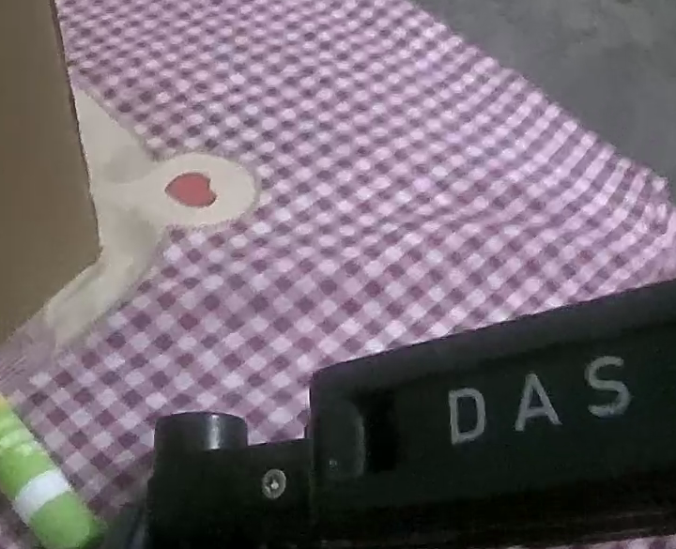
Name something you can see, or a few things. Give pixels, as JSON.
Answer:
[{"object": "black bar", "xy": [539, 388]}]

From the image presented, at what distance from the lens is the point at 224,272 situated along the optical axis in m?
0.201

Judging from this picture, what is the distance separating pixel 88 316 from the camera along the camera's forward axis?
18.9 cm

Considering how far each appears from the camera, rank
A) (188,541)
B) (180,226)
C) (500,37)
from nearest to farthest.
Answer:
(188,541), (180,226), (500,37)

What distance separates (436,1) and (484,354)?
1195 millimetres

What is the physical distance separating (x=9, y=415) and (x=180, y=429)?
0.049 metres

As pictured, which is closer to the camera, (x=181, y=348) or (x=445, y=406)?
(x=445, y=406)

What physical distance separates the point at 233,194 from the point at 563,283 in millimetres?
109

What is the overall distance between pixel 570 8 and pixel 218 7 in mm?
1124

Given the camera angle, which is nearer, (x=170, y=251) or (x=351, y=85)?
(x=170, y=251)

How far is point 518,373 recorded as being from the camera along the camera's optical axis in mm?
65

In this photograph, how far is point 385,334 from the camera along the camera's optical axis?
0.200 meters

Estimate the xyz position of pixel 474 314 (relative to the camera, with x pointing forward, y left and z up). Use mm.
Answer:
(209, -41, -11)

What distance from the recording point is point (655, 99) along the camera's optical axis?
109.6 centimetres

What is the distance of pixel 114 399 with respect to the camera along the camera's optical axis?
0.176 metres

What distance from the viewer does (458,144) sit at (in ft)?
0.818

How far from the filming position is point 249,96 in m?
0.250

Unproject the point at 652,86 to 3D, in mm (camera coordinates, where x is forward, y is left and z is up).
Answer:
(1115, -555, 332)
